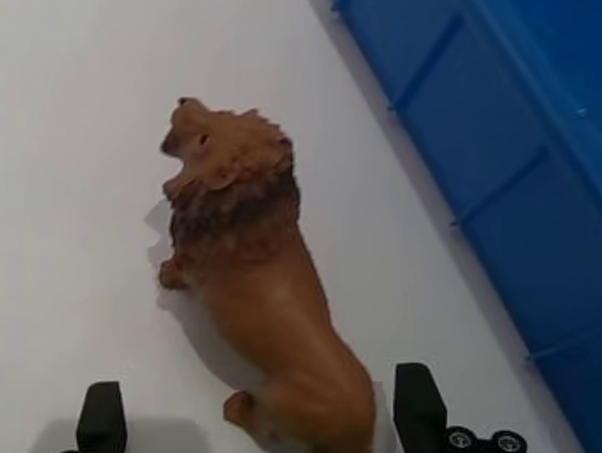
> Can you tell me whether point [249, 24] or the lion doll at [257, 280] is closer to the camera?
The lion doll at [257, 280].
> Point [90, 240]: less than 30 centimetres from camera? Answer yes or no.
Yes.
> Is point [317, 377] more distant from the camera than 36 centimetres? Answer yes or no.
No.
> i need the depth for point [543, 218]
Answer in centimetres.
18.9 centimetres.
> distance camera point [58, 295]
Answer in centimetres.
18.6 centimetres.
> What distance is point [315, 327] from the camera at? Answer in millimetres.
155 millimetres.
